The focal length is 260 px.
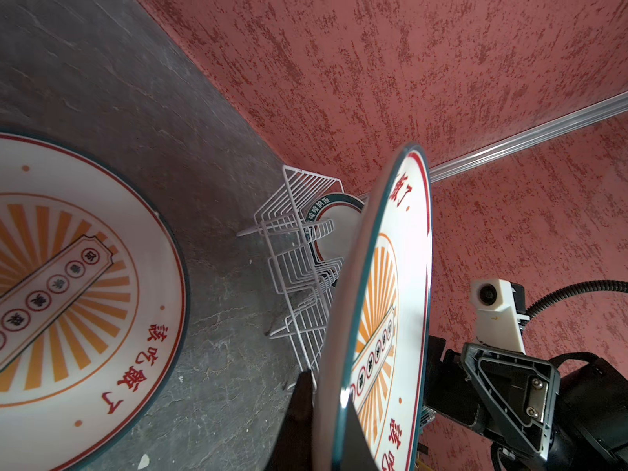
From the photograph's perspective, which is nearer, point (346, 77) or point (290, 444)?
point (290, 444)

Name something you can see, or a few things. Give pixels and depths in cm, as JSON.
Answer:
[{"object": "teal-rimmed round plate", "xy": [337, 232], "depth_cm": 57.3}]

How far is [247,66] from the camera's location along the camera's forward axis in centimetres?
46.8

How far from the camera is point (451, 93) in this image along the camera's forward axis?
1.905 feet

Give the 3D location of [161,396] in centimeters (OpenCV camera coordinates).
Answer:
(-13.3, 13.2, 23.7)

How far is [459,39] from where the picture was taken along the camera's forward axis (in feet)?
1.546

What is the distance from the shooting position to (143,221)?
24.8 centimetres

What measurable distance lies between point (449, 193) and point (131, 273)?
0.853 m

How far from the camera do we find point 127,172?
0.880ft

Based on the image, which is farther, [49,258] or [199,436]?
[199,436]

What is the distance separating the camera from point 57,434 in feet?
0.527

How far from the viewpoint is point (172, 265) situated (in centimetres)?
26.1

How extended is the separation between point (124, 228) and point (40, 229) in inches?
2.13

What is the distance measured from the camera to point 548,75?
1.896ft

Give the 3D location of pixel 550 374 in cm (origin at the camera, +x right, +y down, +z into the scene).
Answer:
(17.9, 9.8, 19.6)

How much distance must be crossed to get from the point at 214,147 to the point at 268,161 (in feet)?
0.574

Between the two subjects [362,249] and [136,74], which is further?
[136,74]

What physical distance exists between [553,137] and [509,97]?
0.875ft
